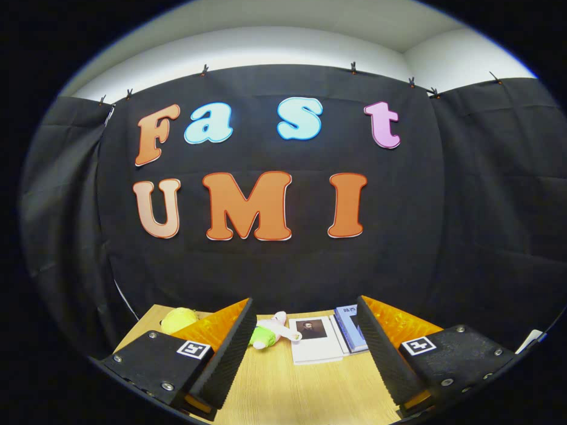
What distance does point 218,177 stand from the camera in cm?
79.9

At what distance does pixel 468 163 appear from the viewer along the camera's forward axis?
657 millimetres

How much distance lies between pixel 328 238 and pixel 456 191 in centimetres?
75.3

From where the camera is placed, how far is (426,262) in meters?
0.85

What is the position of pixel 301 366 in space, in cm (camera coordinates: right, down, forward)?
(3.5, 53.9, 42.7)

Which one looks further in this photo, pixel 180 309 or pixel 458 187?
pixel 458 187

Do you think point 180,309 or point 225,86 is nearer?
point 180,309

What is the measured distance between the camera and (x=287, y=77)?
2.493ft

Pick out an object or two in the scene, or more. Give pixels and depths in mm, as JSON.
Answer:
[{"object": "white booklet", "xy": [313, 338], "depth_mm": 560}, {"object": "small plush toy", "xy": [270, 333], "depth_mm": 538}, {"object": "blue book", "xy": [350, 328], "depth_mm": 513}]

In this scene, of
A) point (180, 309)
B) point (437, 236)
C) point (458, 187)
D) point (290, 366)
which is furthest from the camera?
point (437, 236)

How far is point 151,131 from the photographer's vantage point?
776 millimetres

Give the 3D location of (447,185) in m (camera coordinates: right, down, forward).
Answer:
(0.866, -0.176, 0.789)

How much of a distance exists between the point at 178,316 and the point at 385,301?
101.1 centimetres

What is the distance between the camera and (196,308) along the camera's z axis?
0.87 meters

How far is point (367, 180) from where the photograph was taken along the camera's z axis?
81.7 cm

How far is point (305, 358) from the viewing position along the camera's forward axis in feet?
1.51

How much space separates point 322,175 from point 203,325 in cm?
78.7

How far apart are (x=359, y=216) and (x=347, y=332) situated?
556 millimetres
